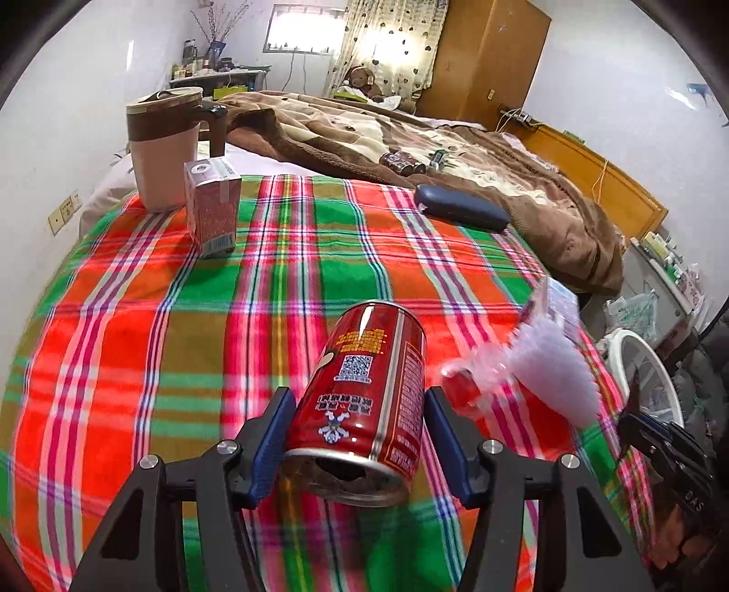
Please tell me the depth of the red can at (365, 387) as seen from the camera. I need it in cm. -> Roughly 9.8 cm.
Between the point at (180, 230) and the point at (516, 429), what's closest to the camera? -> The point at (516, 429) is closer.
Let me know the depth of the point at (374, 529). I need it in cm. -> About 10.9 cm from the camera.
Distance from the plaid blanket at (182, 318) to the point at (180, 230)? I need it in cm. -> Close to 12.2 cm.
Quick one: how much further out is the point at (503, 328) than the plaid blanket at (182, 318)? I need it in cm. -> I'd say 6.2 cm.
